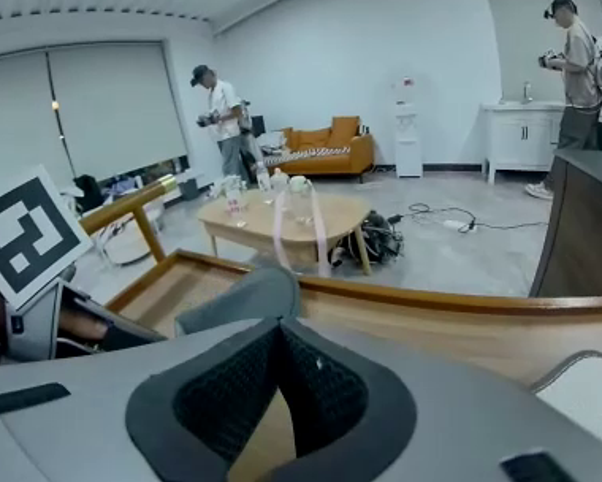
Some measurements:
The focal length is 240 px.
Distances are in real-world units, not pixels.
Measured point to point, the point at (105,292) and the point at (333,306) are 2.04 metres apart.
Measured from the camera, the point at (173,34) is 2.47 metres away.
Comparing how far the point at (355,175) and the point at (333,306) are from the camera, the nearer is the point at (333,306).
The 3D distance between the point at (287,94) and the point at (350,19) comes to 1.36 metres.
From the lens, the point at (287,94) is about 3.12 metres away.
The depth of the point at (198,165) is 3.49 metres.
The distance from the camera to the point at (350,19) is 2.19 metres.
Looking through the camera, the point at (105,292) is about 1.54 metres away.
